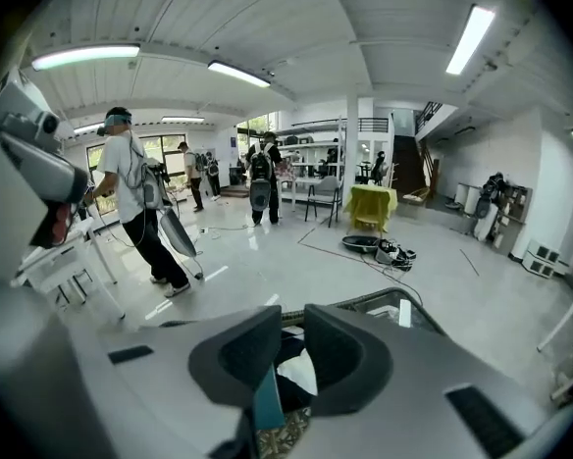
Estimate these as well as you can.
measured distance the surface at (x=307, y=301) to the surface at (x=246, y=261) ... 0.81m
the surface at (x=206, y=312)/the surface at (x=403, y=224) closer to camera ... the surface at (x=206, y=312)
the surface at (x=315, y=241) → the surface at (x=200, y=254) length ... 1.47m
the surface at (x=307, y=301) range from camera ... 1.06m
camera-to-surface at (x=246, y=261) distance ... 1.57m
